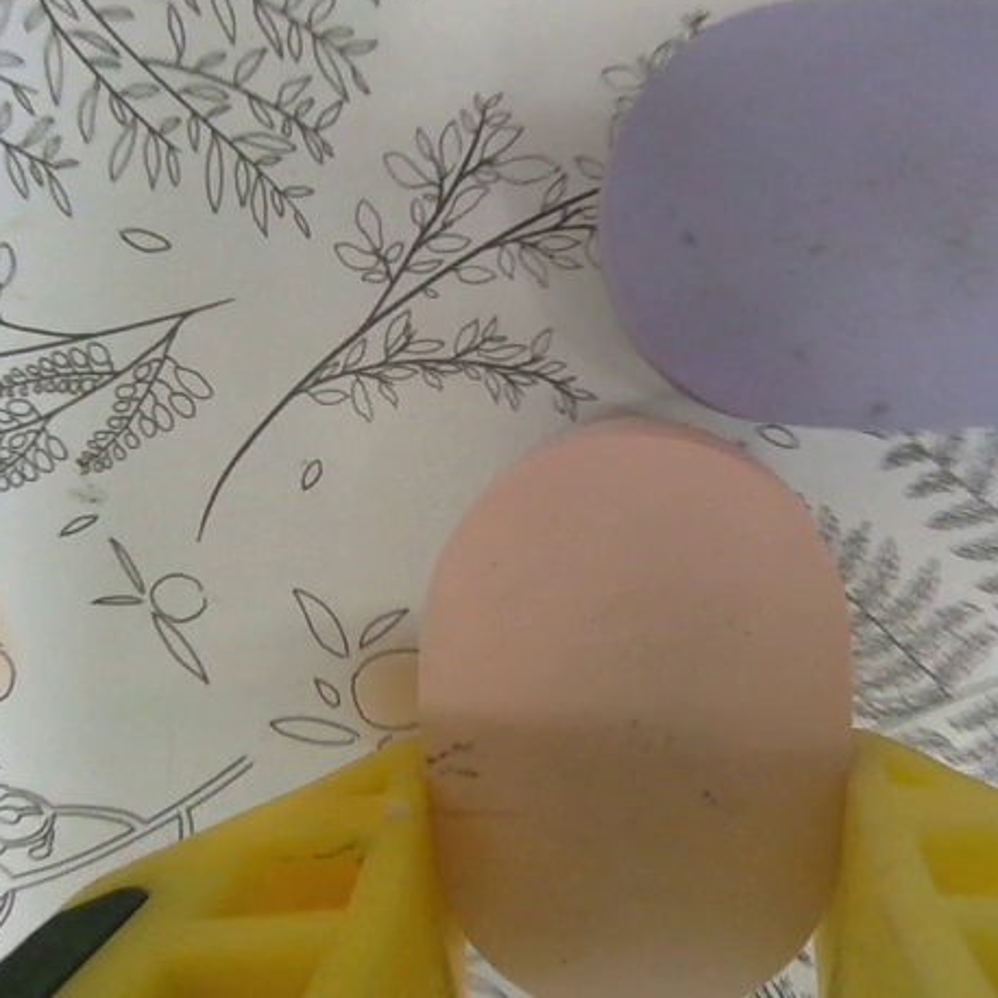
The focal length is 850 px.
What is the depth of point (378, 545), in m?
0.107
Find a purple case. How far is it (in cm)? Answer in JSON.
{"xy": [903, 203], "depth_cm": 7.8}
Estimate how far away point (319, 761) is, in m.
0.111
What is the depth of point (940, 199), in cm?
7.8
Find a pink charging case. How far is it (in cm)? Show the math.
Position in the image: (637, 672)
Endpoints: (421, 708), (850, 708)
Apparent size = 850 - 421 = 429 px
Actual size ≈ 4.0 cm
Distance = focal length * actual size / apparent size = 850 * 4.0 / 429 = 7.9 cm
